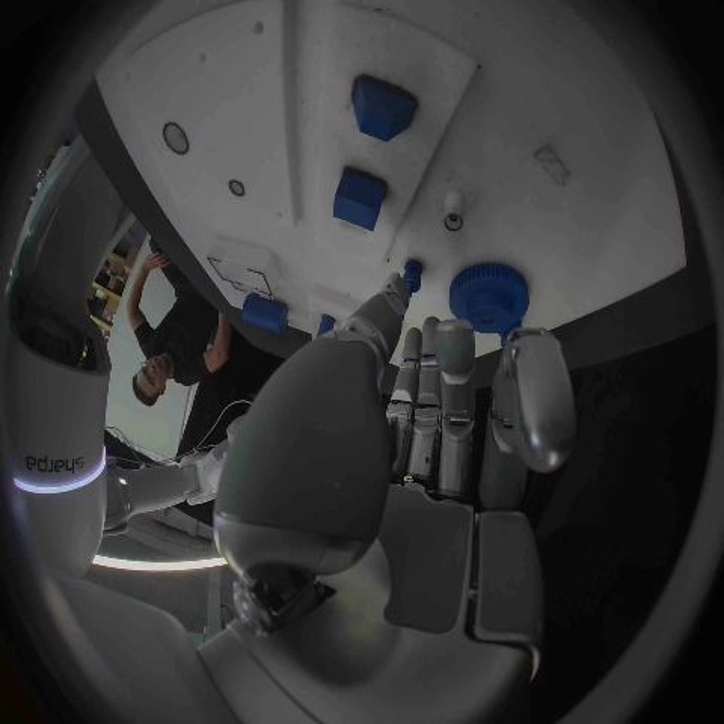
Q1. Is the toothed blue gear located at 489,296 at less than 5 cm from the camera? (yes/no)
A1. No.

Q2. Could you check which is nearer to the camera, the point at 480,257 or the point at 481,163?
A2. The point at 481,163.

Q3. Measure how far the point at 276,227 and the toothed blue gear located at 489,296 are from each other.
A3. 16.0 cm.

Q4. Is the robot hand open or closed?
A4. The hand is partly open, with its fingers and thumb spread apart rather than closed into a fist.

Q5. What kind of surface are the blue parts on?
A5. They are on a smooth white board with a few holes and outlined shapes on it.

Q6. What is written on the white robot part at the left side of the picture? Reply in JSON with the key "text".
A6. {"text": "sharpa"}

